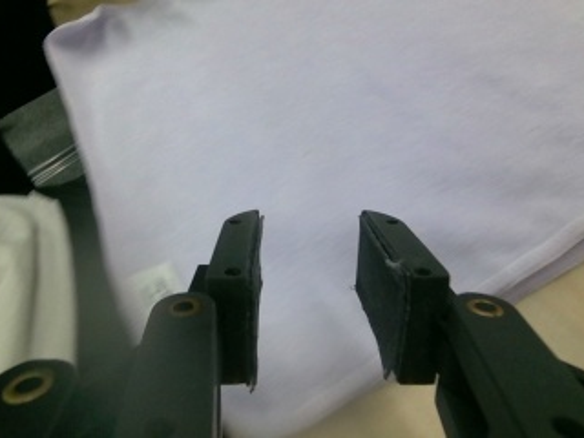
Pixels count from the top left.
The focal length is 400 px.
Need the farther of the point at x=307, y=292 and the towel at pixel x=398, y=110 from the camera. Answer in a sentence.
That's the towel at pixel x=398, y=110.
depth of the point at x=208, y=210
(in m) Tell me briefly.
0.220 m from the camera.
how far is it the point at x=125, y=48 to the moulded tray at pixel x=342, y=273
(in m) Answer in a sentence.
The camera can't see the moulded tray from here.
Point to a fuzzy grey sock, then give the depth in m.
I'd need a view that shows the fuzzy grey sock, and this one doesn't.
